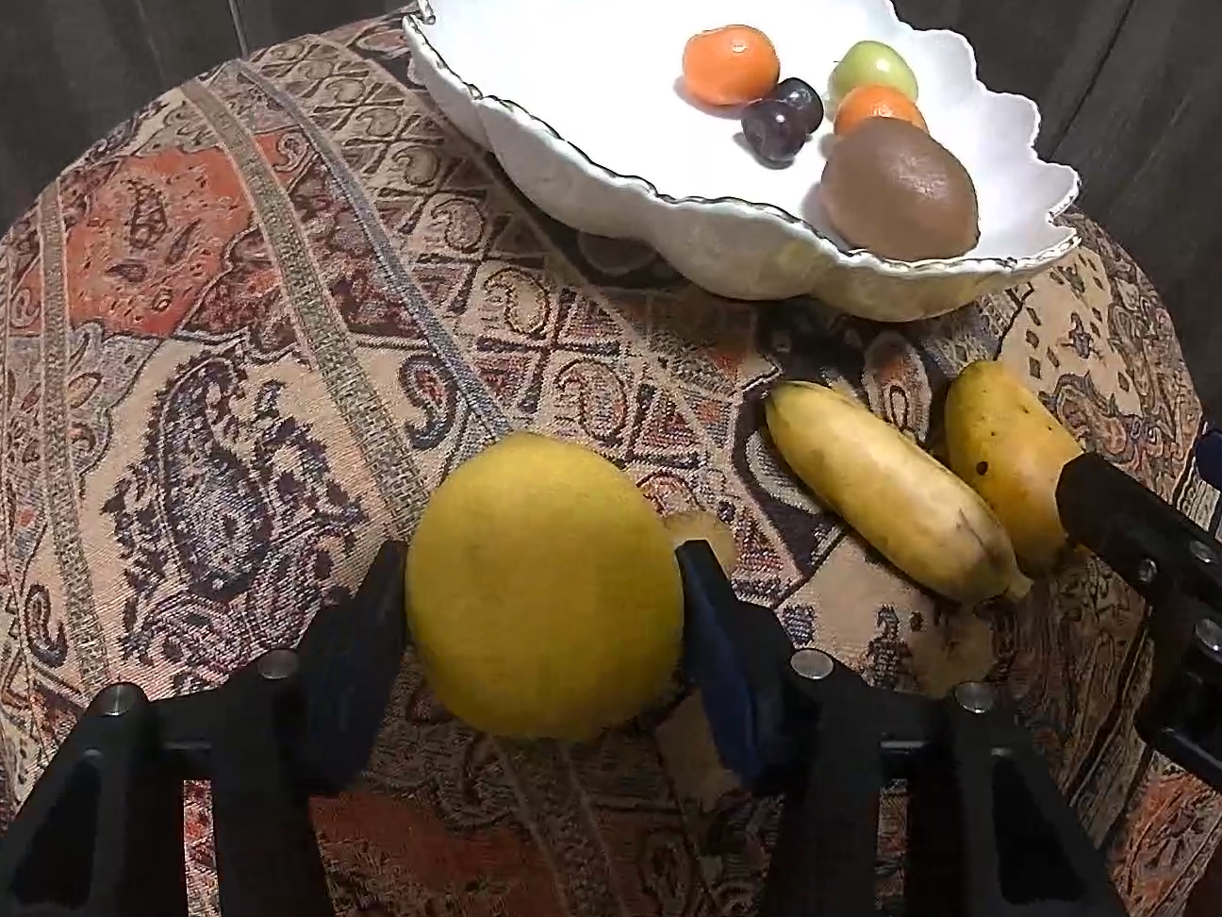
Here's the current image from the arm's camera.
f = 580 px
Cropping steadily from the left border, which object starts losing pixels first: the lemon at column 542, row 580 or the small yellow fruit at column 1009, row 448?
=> The lemon
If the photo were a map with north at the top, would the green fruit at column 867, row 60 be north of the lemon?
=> Yes
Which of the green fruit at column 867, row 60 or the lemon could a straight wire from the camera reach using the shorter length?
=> The lemon
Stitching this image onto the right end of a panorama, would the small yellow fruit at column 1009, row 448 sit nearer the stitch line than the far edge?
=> No
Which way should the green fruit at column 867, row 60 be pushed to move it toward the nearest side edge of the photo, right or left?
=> Right
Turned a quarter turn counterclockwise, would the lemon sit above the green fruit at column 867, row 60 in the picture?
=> No
